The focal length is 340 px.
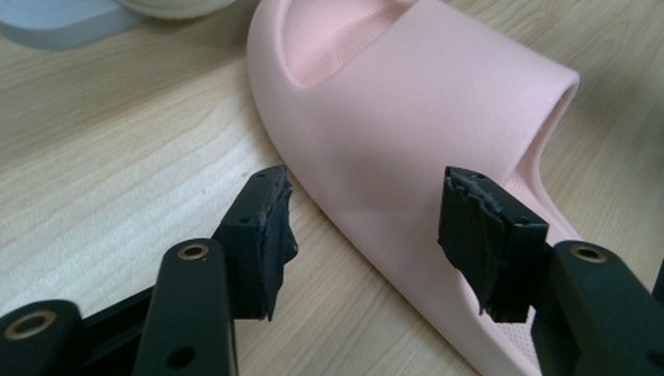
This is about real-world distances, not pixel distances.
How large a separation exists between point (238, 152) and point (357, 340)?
0.330 feet

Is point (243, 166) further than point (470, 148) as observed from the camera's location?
Yes

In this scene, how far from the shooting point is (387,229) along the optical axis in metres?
0.137

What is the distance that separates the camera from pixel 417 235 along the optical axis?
13.0 centimetres

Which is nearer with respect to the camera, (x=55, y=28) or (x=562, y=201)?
(x=55, y=28)

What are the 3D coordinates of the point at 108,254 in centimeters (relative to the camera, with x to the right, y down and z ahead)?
(-8.5, 2.5, 12.9)

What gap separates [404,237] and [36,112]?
0.156 meters

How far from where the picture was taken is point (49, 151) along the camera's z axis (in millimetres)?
133

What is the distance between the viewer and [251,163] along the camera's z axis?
0.159 metres

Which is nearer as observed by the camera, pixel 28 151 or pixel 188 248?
pixel 188 248

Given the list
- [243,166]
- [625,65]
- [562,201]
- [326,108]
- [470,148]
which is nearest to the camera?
[470,148]

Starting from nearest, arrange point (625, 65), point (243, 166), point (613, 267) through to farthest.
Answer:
point (613, 267) < point (243, 166) < point (625, 65)

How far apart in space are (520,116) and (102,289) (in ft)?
0.525

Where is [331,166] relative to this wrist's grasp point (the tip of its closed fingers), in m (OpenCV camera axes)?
(-0.010, -0.011, 0.028)

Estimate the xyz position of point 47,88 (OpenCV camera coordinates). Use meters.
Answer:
(-0.118, -0.042, 0.140)

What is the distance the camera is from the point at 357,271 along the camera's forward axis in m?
0.160

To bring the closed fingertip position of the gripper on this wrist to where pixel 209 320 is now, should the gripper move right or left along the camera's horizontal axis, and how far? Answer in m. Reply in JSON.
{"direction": "left", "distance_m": 0.030}

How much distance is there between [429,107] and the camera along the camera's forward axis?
0.401 ft

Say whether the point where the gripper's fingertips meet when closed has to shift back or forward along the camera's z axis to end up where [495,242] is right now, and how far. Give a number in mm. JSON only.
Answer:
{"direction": "back", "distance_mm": 35}

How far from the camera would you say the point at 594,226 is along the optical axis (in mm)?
224

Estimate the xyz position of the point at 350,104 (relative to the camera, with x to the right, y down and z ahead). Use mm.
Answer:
(7, -32, 131)

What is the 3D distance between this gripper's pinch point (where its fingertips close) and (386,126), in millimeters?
30

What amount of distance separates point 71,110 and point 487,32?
0.575 ft

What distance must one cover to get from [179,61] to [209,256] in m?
0.129

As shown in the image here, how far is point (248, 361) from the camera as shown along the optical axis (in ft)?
0.437

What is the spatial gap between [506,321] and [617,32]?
379 millimetres

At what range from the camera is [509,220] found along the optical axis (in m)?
0.072
